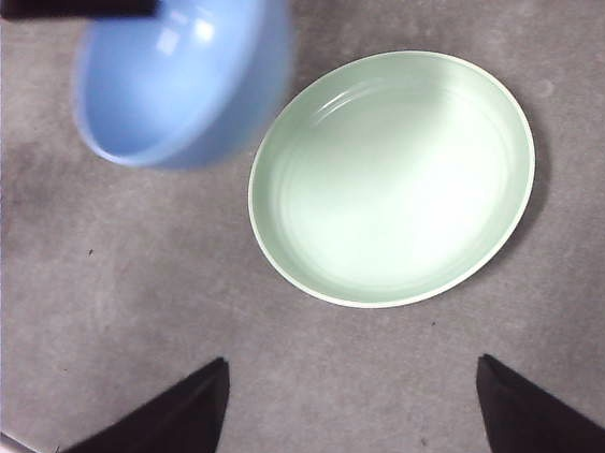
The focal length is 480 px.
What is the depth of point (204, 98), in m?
0.293
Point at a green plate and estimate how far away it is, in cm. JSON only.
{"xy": [392, 177], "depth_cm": 35.3}
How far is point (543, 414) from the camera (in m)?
0.090
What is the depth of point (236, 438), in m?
0.319
